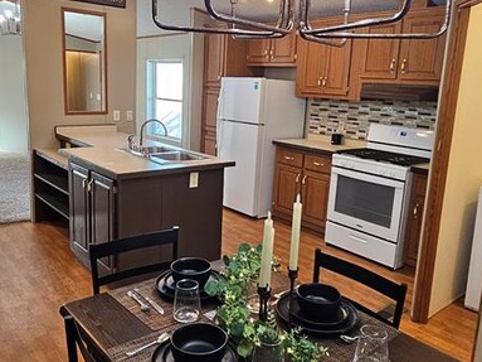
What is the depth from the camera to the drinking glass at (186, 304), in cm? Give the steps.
Edge pixels: (189, 279), (185, 324)
Actual span across the view: about 16.2 cm
Span in the image = sqrt((189 - 185)^2 + (324 - 279)^2) = 45 px
Focal length: about 440 px
Depth = focal length * actual span / span in the image = 440 * 16.2 / 45 = 158.4 cm
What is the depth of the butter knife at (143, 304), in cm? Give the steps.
Edge pixels: (127, 290), (162, 315)
Actual span across the view: about 16.0 cm
Span in the image = sqrt((162 - 127)^2 + (315 - 290)^2) = 43 px
Depth = focal length * actual span / span in the image = 440 * 16.0 / 43 = 163.7 cm
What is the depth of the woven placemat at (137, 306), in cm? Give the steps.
Edge pixels: (122, 285), (174, 328)
Actual span across the view: about 24.9 cm
Span in the image = sqrt((174 - 122)^2 + (328 - 285)^2) = 67 px
Depth = focal length * actual span / span in the image = 440 * 24.9 / 67 = 163.5 cm
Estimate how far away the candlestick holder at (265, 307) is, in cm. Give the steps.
Edge pixels: (264, 287), (264, 322)
Actual span across the view: about 11.6 cm
Span in the image = 322 - 287 = 35 px
Depth = focal length * actual span / span in the image = 440 * 11.6 / 35 = 145.8 cm
